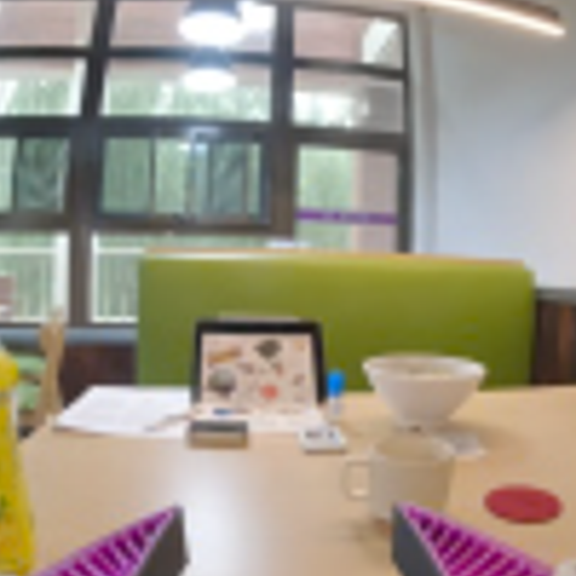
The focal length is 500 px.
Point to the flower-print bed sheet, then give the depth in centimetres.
Can't see any flower-print bed sheet
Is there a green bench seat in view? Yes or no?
Yes
